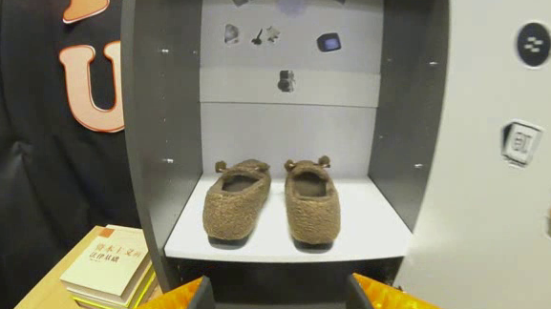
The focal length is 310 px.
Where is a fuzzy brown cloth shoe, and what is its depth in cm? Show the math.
Location: (313, 205)
Opposite edges: (285, 205), (338, 198)
Apparent size = sqrt((338 - 285)^2 + (205 - 198)^2) = 53 px
True size: about 6.8 cm
Depth = focal length * true size / apparent size = 310 * 6.8 / 53 = 39.8 cm
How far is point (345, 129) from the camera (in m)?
0.618
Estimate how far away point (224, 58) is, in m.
0.559
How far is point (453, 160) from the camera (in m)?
0.299
